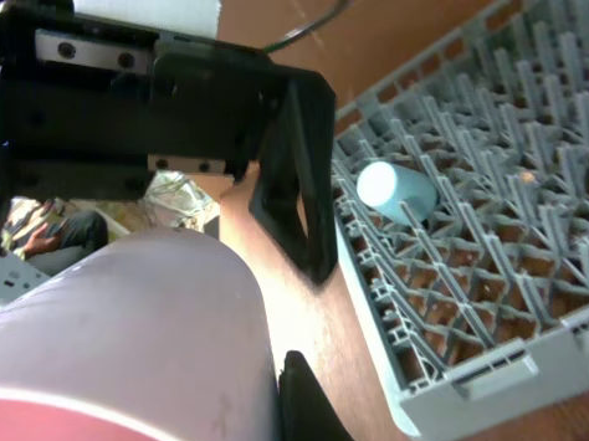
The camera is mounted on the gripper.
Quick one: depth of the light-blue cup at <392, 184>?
About 49.6 centimetres.
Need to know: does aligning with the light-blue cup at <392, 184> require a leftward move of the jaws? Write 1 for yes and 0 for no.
0
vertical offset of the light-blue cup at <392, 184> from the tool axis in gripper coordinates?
9.2 centimetres down.
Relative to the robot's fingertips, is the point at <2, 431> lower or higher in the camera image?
Lower.
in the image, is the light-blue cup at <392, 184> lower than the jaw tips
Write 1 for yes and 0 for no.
0.
